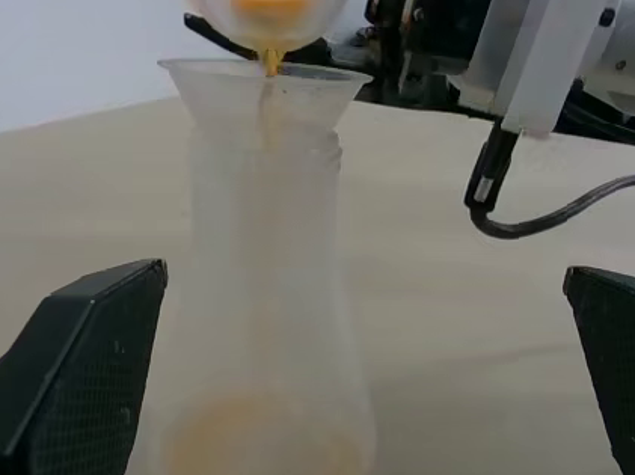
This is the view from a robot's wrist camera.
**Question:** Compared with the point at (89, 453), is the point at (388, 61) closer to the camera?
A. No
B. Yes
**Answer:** A

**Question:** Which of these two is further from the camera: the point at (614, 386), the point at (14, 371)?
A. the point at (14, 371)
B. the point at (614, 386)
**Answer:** B

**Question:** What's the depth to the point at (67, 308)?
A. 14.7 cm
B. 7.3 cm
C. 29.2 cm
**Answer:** B

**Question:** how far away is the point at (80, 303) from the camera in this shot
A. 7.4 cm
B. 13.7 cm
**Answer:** A

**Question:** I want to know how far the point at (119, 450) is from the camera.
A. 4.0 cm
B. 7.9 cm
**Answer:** B

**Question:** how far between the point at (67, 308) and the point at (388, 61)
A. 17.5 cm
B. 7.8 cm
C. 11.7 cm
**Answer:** A

